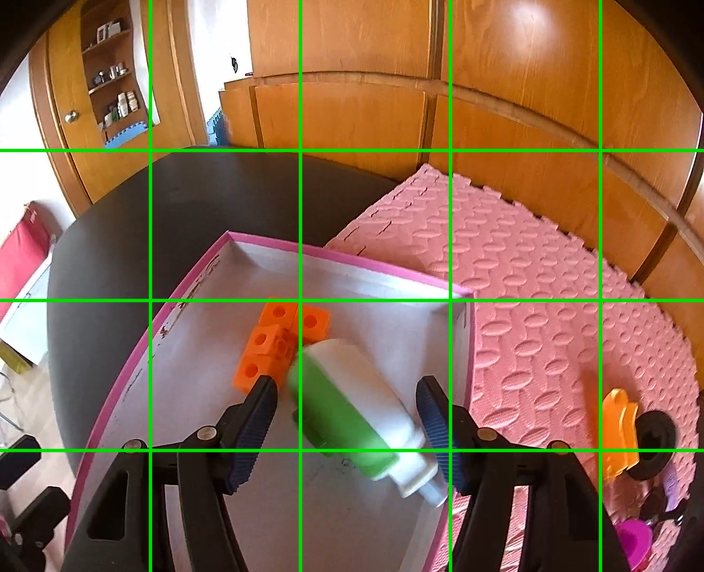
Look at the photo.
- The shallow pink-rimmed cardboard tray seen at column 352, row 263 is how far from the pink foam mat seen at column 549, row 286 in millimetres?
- roughly 197 millimeters
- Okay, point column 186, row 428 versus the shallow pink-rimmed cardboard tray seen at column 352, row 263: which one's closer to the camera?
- The closer one is point column 186, row 428.
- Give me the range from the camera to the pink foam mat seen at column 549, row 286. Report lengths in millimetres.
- Maybe 210 millimeters.
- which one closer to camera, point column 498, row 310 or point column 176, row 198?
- Looks like point column 498, row 310.
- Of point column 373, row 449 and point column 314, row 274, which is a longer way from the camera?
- Farther: point column 314, row 274
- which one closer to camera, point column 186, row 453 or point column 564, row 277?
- Point column 186, row 453, I think.
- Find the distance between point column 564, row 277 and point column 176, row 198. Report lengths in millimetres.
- The distance is about 583 millimeters.
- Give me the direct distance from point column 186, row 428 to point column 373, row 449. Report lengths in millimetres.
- Estimated: 117 millimeters.
